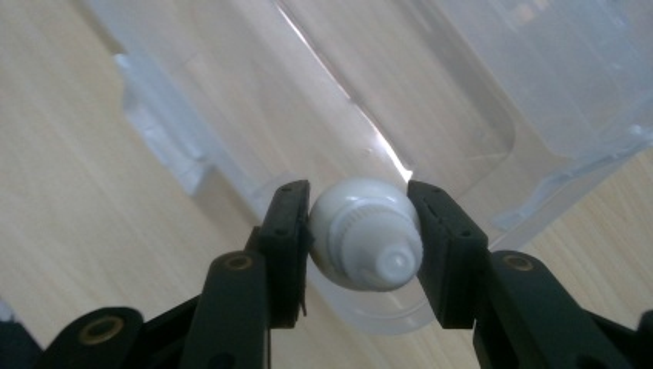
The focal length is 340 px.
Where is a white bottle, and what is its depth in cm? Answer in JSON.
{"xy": [367, 234], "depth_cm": 7.7}
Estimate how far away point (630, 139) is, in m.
0.268
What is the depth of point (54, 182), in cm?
25.1
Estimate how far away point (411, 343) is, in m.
0.265
